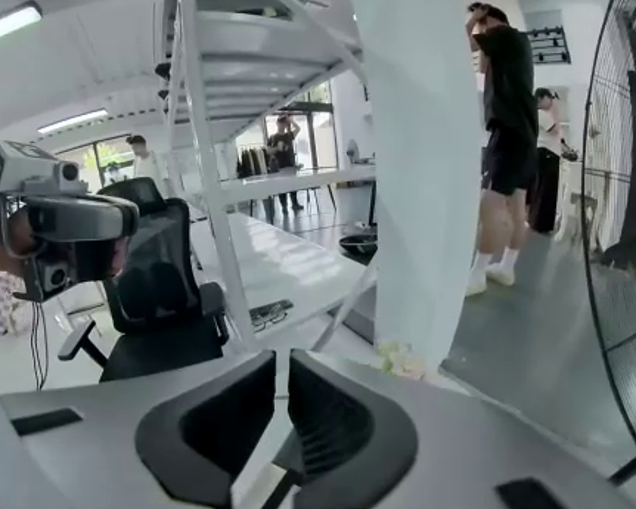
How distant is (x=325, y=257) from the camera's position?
3.651 feet

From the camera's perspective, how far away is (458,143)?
17.79 inches

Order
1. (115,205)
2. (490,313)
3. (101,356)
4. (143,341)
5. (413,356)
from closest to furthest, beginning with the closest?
1. (115,205)
2. (413,356)
3. (101,356)
4. (143,341)
5. (490,313)

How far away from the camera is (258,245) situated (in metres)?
1.347

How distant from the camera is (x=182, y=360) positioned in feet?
2.323

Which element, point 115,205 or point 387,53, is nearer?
point 115,205

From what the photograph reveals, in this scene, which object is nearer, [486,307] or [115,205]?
[115,205]

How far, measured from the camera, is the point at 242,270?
3.379ft

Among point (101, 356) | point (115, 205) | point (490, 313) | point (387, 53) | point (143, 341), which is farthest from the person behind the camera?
point (490, 313)

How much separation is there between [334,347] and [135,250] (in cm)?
109.3

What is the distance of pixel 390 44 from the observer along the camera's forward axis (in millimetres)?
410

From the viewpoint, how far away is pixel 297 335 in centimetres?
119.3

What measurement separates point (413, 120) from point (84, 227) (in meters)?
0.613

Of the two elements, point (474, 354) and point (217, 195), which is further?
point (474, 354)

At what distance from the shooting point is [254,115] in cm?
126.8

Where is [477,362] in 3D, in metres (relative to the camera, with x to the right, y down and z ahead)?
(0.756, 0.507, 0.906)

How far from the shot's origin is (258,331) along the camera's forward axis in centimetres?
64.4

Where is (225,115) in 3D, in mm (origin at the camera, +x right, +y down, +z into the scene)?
(-549, -847, 1133)

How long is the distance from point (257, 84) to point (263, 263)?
0.846m

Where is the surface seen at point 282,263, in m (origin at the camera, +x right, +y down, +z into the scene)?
(-0.174, 0.045, 1.087)

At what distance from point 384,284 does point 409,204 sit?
27.4cm

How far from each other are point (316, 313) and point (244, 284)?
36.5cm

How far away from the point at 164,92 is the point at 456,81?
42.04 inches
